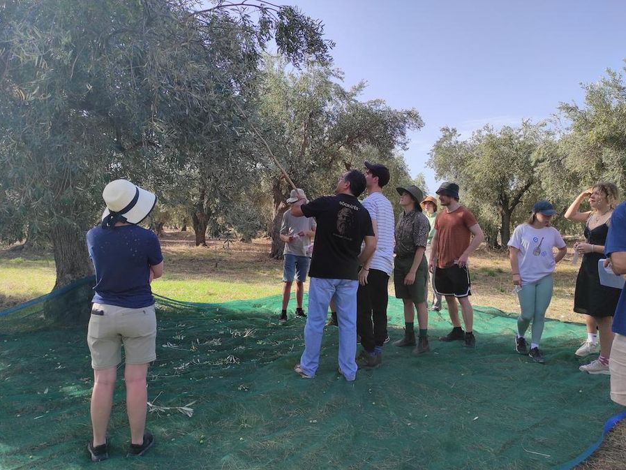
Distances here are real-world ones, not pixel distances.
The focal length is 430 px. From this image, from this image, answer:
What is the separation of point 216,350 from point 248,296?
430cm

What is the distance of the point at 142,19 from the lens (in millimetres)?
4003

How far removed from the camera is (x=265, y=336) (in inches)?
209

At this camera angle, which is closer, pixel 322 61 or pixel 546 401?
pixel 546 401

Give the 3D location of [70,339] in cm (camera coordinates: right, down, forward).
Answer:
(-283, 122, 504)

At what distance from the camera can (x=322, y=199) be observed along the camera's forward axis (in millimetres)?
3744

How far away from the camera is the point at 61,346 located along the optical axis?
4.81 metres

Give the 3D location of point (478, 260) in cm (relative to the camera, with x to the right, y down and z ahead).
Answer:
(763, 119, 1990)

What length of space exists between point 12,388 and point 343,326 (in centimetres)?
289

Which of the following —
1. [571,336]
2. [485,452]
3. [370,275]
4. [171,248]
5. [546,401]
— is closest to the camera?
[485,452]

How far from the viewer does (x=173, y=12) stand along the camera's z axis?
14.2 ft

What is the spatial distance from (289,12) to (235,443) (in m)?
4.50

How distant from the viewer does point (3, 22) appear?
4107 mm

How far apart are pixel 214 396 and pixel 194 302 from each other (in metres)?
3.95

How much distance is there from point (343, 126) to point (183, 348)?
38.4 feet

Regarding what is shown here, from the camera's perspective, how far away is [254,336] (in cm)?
528

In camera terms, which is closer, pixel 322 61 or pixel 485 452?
pixel 485 452

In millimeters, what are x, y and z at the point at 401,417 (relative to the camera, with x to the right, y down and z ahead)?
(650, 1341, 3165)

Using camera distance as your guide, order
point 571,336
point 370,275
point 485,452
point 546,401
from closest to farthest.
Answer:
point 485,452 < point 546,401 < point 370,275 < point 571,336

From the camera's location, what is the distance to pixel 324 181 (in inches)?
643

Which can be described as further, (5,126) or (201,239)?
(201,239)

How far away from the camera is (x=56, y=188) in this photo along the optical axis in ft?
14.0

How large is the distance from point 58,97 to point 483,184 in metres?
20.9
